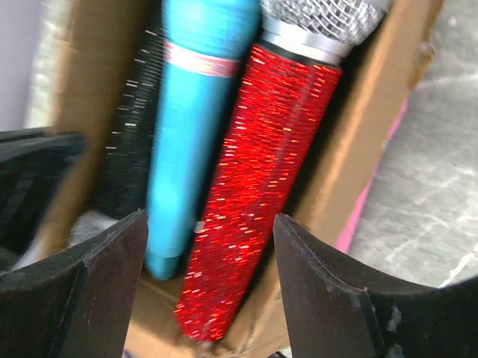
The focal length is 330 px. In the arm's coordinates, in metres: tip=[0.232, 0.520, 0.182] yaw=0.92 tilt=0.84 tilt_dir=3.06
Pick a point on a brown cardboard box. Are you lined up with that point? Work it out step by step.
Brown cardboard box: pixel (390, 60)
Where the gripper would land, going straight down: (237, 204)
Offset right in the picture ≈ 0.065 m
Offset up in the picture ≈ 0.072 m
Picture right, in the arm's axes = (cos(yaw), sin(yaw)) = (cos(0.92), sin(0.92)) = (0.606, 0.796)
Picture up, in the arm's axes = (-sin(yaw), cos(yaw)) = (-0.796, 0.606)
Move = offset right × picture right + offset up × picture up = 0.065 × (0.606, 0.796) + 0.072 × (-0.796, 0.606) = (-0.018, 0.095) m
Goal = tip + move = (0.232, 0.520) + (-0.018, 0.095) = (0.214, 0.615) m
Distance to move = √((-0.018)² + 0.095²) = 0.097 m
Lined up (within 0.02 m)? 0.097 ≥ 0.02, so no
